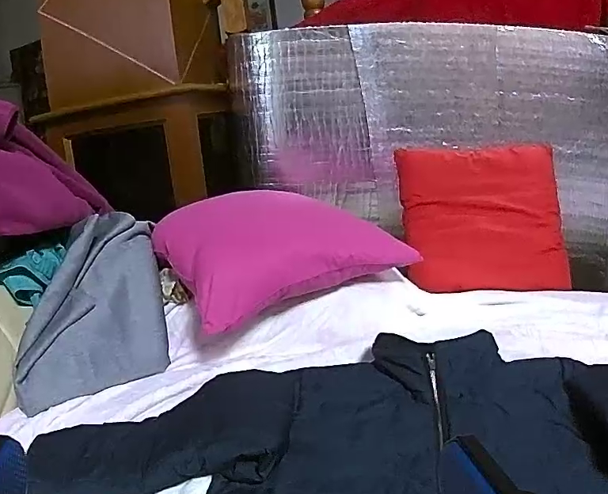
1. In terms of distance to the camera, which is greater: the point at (590, 89) or the point at (110, 419)?
Probably the point at (590, 89).
2. Say the depth of the point at (568, 320).
Around 80.1 cm.
3. What is the depth value of the point at (606, 312)?
Maybe 82.0 cm.
